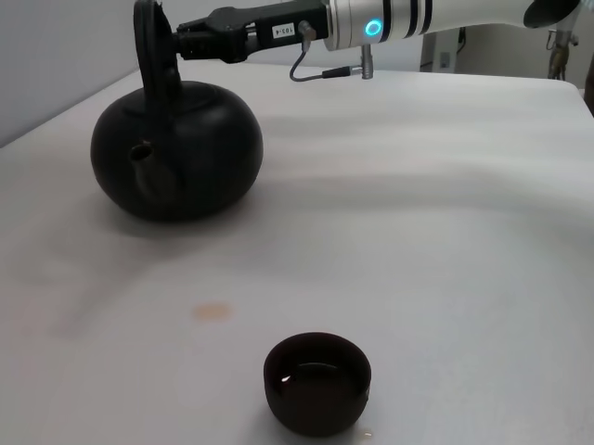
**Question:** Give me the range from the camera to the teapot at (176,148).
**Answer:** about 39.8cm

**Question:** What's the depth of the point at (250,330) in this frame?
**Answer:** about 34.6cm

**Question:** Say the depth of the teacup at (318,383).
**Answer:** about 29.3cm

